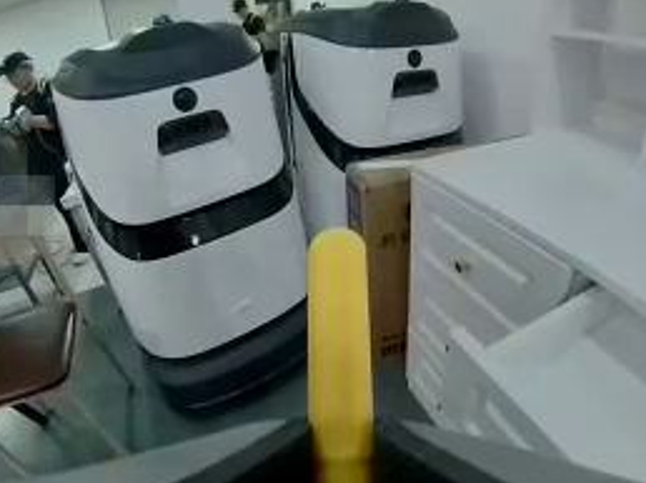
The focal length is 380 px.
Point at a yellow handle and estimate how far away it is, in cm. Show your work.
Location: (336, 259)
Opposite edges: (308, 396), (371, 394)
Span in the image = sqrt((371 - 308)^2 + (396 - 394)^2) = 63 px
Actual span ≈ 1.9 cm
Depth = focal length * actual span / span in the image = 380 * 1.9 / 63 = 11.5 cm
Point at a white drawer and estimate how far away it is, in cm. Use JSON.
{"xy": [509, 274], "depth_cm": 54.7}
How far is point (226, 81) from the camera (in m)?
0.770
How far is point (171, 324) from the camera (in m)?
0.922
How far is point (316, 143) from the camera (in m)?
1.128
